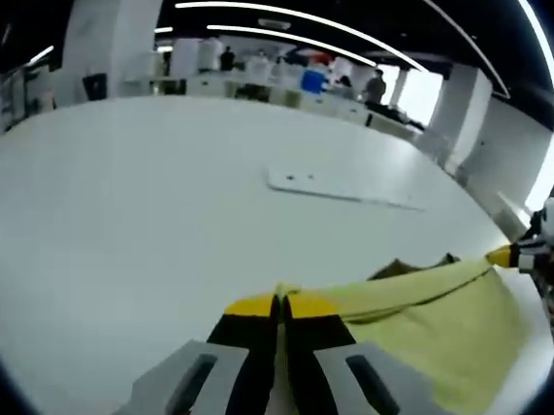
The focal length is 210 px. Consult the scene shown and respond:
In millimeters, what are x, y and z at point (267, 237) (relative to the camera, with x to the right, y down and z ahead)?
(-9, 26, 183)

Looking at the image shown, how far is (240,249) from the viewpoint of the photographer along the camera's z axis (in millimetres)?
165

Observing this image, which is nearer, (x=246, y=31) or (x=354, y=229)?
(x=354, y=229)

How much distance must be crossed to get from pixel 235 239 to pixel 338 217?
0.120 meters

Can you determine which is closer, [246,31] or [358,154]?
[358,154]

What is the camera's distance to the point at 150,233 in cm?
15.5

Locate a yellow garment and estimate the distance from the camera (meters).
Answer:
[426, 314], 0.124 meters

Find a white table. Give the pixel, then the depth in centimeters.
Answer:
(154, 203), 18.5 centimeters

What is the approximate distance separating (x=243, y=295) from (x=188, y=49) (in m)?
2.265

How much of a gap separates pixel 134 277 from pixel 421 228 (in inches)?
13.52

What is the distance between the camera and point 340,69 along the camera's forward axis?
4912 mm

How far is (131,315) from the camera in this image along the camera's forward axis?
0.096m

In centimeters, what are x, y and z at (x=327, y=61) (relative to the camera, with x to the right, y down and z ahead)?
(148.4, -431.6, 485.2)

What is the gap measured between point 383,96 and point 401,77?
1.900 m

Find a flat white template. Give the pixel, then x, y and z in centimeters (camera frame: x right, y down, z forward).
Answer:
[334, 185], at (8.1, -3.1, 28.5)

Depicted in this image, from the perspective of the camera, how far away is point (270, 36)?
185.19 inches

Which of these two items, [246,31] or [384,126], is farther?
[246,31]

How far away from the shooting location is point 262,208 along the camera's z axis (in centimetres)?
21.3

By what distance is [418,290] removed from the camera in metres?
0.139

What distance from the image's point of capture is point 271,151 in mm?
339
